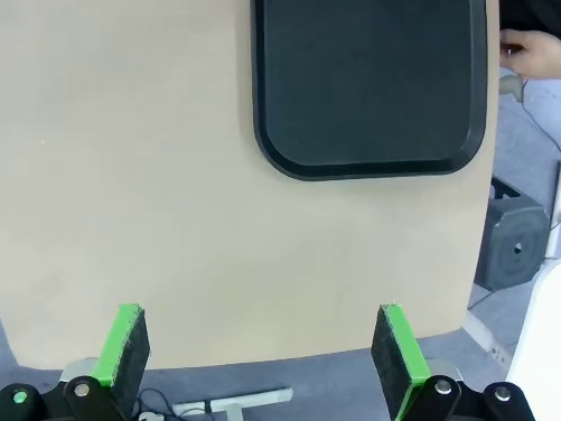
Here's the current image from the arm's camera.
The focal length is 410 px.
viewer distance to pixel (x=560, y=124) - 152.5 centimetres
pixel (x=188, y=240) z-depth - 40.6 centimetres
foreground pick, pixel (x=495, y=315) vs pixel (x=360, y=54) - pixel (x=360, y=54)
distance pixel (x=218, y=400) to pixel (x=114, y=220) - 140.9 centimetres
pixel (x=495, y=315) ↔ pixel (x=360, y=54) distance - 177.5 centimetres
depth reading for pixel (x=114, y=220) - 38.4 centimetres
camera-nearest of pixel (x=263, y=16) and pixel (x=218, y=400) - pixel (x=263, y=16)
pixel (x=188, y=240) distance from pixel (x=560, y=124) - 183.5 centimetres
